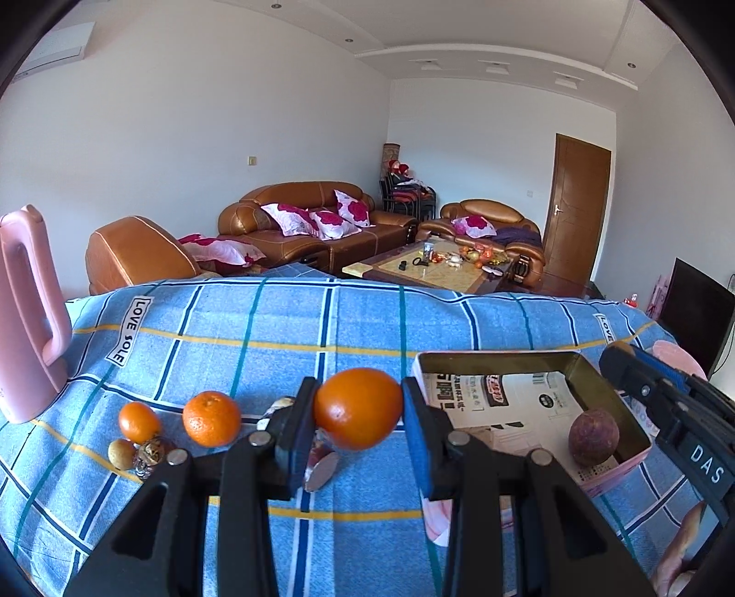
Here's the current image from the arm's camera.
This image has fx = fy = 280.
Which is at a greater distance from the camera, point column 121, row 368 or point column 148, row 161? Point column 148, row 161.
how far away is point column 265, row 211 from the camera in this shot Approximately 2.121 m.
Point column 271, row 457 and point column 534, row 440: how much farther off is the second one? Approximately 0.117 m.
Find the distance between point column 246, row 403 and the camera. Approximately 0.221 m.
Check whether the distance from the camera to point column 144, row 268 is below 1.4 m. Yep.
